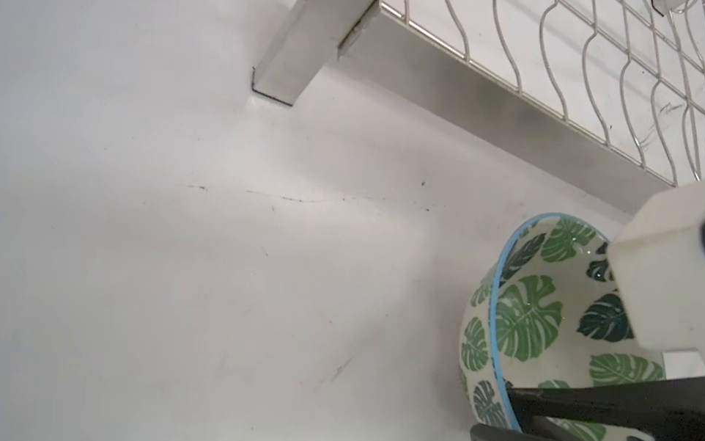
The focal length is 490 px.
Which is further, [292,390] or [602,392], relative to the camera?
[292,390]

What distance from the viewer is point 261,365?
0.626ft

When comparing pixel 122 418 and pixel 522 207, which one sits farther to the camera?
pixel 522 207

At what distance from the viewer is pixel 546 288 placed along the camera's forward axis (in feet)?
0.859

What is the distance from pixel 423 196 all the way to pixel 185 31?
13.3 centimetres

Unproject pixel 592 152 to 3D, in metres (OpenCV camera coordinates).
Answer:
(0.116, -0.029, 0.244)

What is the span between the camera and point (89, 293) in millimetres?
167

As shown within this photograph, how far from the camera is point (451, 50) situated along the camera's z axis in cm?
19.6

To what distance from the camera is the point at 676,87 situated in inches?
14.90

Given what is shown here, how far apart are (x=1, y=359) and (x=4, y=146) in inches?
2.61

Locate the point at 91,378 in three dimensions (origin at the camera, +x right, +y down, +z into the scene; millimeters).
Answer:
(-87, 49, 159)

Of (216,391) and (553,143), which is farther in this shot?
(553,143)

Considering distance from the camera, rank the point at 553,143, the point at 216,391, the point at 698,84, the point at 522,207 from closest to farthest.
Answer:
1. the point at 216,391
2. the point at 553,143
3. the point at 522,207
4. the point at 698,84

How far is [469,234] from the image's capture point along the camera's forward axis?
10.87 inches

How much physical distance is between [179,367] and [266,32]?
0.485 feet

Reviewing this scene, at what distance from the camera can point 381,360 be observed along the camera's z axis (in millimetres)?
221

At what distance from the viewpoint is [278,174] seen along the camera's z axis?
222mm

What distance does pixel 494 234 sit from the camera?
11.29 inches

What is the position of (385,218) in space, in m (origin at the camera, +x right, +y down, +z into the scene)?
(0.016, 0.000, 0.247)

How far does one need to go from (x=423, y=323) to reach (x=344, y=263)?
5.0cm

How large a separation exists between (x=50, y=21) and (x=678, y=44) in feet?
1.372

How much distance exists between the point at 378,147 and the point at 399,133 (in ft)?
0.060

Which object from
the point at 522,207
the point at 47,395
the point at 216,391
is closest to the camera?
the point at 47,395
